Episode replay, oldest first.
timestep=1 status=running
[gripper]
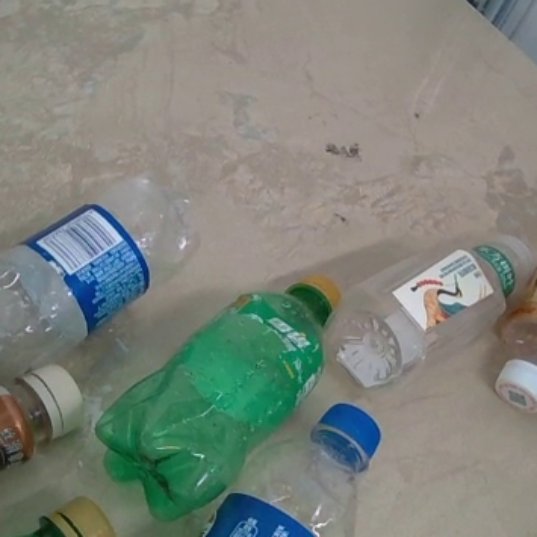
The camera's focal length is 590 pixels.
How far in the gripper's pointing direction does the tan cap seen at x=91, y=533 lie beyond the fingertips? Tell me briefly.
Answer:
Roughly 9.7 centimetres ahead of the tips.
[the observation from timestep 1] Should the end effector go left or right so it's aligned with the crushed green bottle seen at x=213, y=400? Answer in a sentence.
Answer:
For the crushed green bottle seen at x=213, y=400, it's left.
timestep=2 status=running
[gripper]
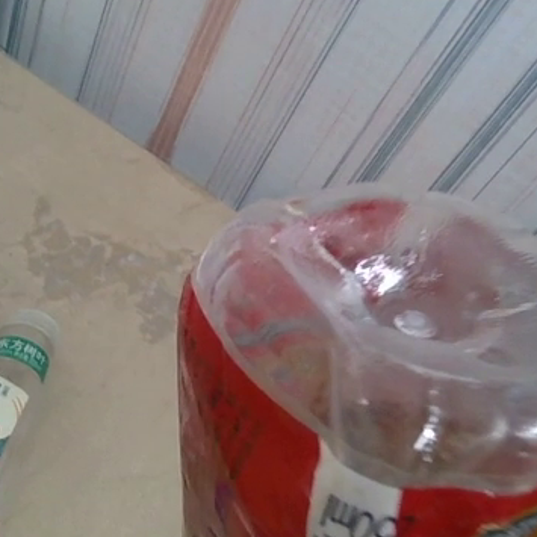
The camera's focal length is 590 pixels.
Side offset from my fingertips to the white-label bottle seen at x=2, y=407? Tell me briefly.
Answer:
Just about 15.3 centimetres to the left.
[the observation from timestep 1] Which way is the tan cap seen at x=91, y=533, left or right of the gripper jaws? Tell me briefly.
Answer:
Left, as far as I can tell.
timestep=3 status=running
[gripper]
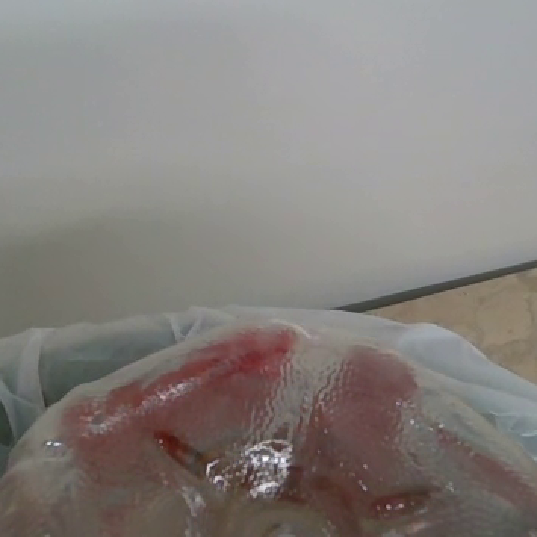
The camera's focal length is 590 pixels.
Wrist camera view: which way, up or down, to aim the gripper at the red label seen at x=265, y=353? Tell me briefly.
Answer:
Up, in its own frame.
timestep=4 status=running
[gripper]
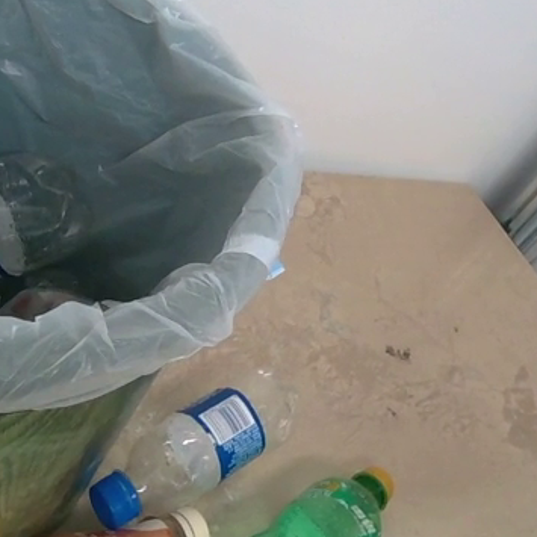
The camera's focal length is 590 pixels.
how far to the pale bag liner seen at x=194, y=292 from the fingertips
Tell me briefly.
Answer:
About 9.1 centimetres.
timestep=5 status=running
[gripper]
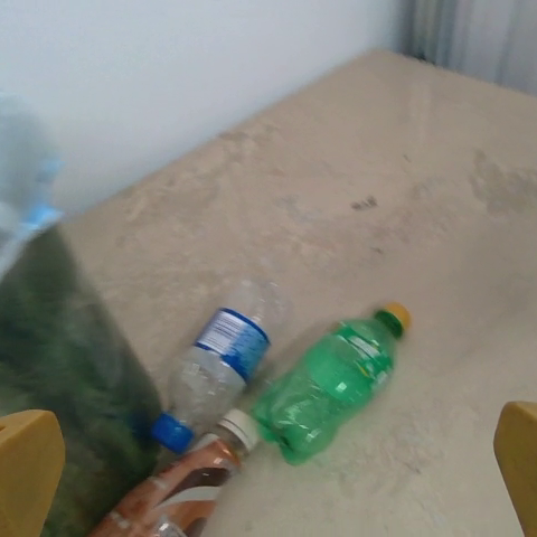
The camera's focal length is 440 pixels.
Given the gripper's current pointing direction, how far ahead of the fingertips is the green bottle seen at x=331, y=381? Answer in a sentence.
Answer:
That'd be 17.7 centimetres.
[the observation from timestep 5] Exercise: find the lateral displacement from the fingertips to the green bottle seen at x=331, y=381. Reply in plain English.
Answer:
For the green bottle seen at x=331, y=381: 4.2 centimetres to the right.
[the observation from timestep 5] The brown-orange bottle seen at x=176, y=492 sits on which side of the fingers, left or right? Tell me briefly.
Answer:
The brown-orange bottle seen at x=176, y=492? left.
